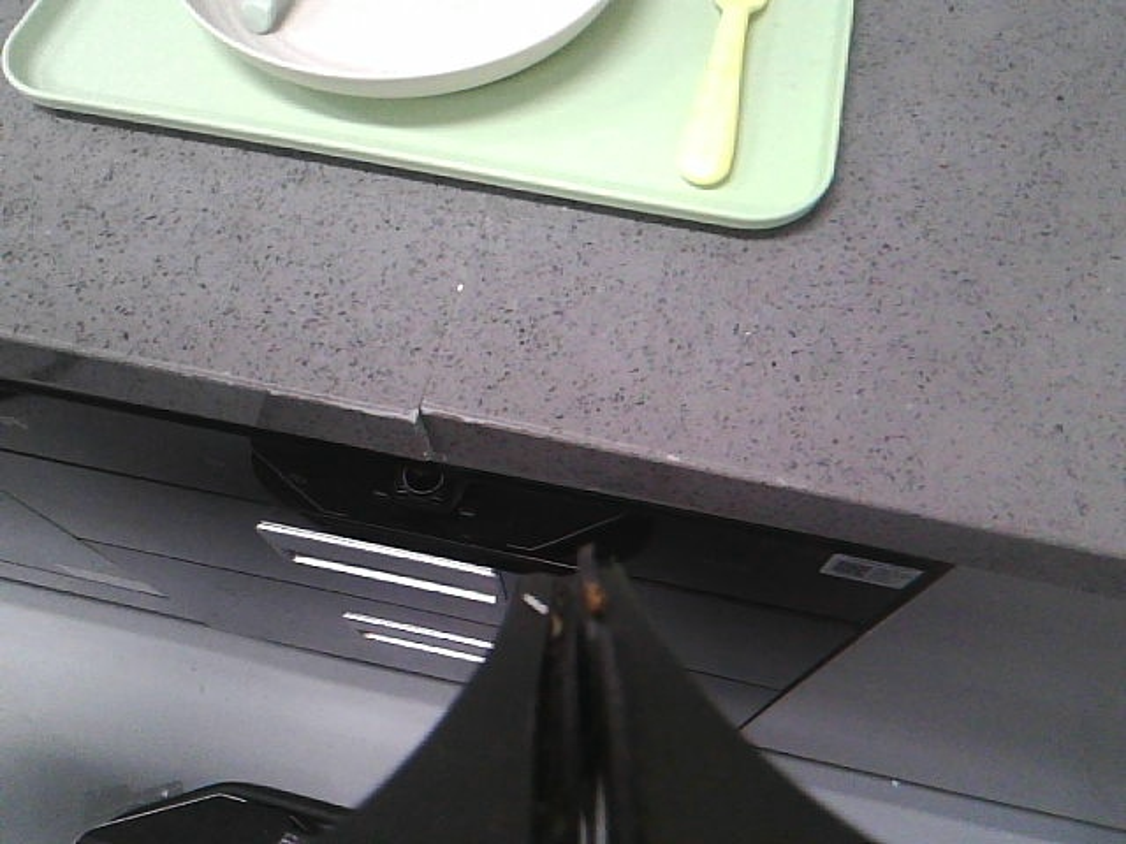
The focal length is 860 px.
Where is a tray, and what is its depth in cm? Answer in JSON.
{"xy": [584, 127], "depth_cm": 38.7}
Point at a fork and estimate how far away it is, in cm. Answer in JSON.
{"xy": [706, 159], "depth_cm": 37.3}
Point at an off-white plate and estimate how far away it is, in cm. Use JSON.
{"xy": [370, 48], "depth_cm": 41.1}
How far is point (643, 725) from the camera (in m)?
0.077
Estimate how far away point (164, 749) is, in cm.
105.7
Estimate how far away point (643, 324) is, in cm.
34.2
